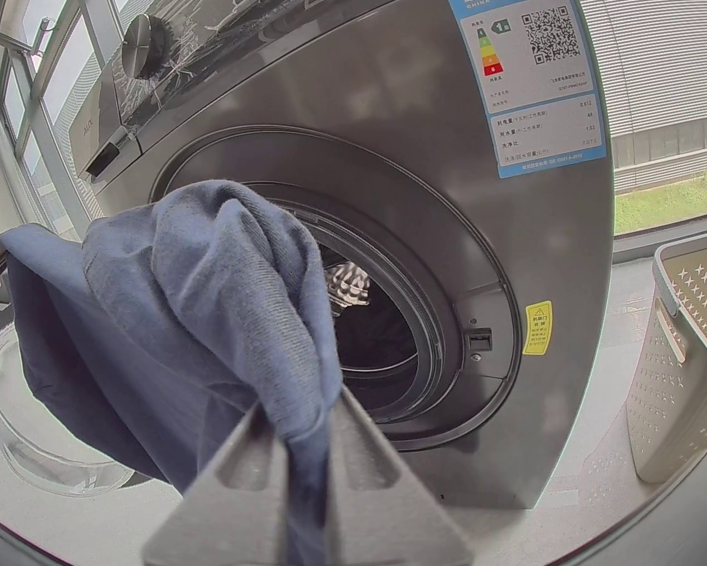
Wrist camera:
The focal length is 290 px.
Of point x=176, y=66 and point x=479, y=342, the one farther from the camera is point x=479, y=342.
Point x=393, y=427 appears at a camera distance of 36.9 cm.
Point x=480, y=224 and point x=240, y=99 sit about 18.6 cm from each other.
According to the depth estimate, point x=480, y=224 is 17.8 cm from the camera.
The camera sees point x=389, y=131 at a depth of 15.9 cm.
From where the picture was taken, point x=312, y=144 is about 18.0 cm away.
